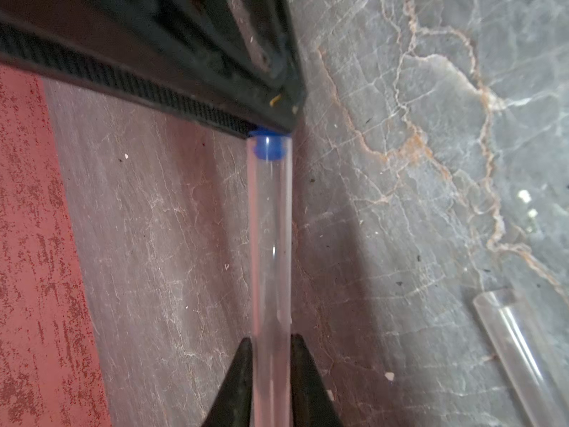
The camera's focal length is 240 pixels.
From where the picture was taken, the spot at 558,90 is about three inches away.
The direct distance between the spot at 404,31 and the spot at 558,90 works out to two inches.
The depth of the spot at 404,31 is four inches.
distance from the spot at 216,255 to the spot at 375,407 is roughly five inches
